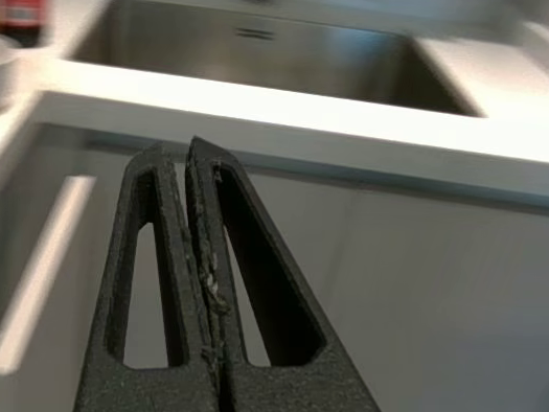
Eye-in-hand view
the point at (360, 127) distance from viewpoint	74.9 cm
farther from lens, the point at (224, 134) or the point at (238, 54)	the point at (238, 54)
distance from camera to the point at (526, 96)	93.0 cm
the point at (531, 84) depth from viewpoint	97.8 cm
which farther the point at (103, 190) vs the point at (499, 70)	the point at (499, 70)
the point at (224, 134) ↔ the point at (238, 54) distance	48.2 cm
